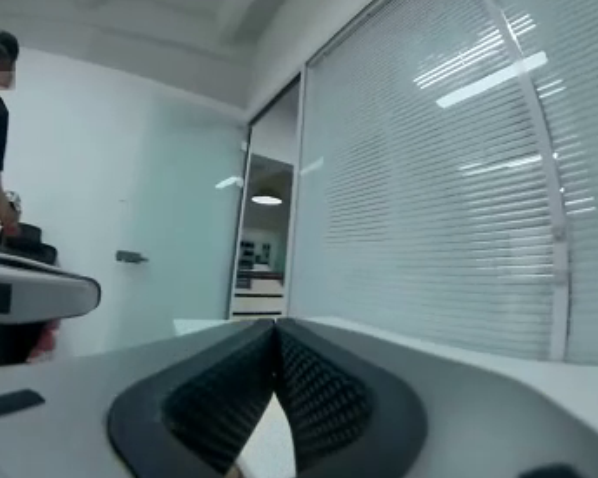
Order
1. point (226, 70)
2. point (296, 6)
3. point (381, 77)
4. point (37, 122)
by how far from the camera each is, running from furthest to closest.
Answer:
point (226, 70) > point (296, 6) > point (37, 122) > point (381, 77)

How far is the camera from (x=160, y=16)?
168.9 cm

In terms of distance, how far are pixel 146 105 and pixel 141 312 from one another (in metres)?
1.550

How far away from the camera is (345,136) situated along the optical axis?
1.081m

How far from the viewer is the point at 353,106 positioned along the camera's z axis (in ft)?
3.441

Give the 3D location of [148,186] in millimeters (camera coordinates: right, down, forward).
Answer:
(-1076, -348, 1670)

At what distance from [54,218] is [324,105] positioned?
6.078ft

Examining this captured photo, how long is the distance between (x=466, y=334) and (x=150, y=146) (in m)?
2.064

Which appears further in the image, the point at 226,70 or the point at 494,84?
the point at 226,70

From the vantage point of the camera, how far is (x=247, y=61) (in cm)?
218.2

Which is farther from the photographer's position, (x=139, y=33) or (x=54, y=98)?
(x=139, y=33)

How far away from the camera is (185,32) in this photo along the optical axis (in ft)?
5.996

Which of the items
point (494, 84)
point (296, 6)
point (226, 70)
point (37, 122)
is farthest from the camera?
point (226, 70)

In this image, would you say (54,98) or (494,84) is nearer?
(494,84)

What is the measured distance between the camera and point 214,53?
1991 mm

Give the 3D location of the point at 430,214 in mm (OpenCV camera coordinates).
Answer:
(389, -63, 742)

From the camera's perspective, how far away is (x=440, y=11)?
0.666m

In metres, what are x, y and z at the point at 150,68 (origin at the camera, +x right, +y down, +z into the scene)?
(-1.234, -1.385, 1.675)

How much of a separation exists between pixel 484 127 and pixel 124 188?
1.988 m

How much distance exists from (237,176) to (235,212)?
0.999 feet

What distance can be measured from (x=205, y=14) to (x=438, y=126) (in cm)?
254.0

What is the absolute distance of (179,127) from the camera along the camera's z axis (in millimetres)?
1790

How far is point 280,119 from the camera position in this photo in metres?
2.282
